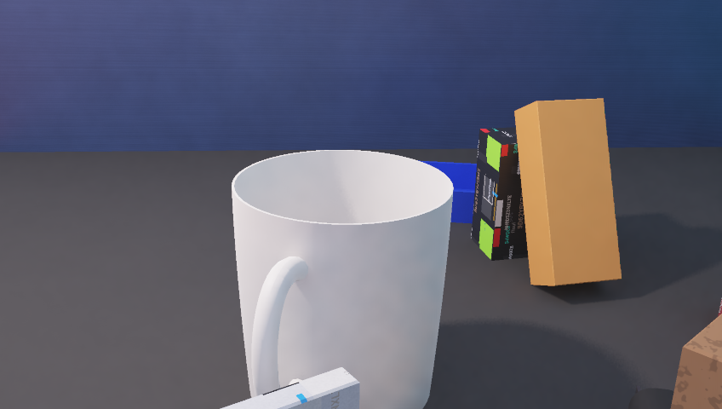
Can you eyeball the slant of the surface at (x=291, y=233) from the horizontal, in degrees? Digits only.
89
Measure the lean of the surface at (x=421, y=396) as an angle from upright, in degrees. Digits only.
4
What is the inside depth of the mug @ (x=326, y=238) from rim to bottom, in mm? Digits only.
100
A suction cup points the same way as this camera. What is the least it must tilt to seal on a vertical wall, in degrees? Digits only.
21
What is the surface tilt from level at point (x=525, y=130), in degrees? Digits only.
90
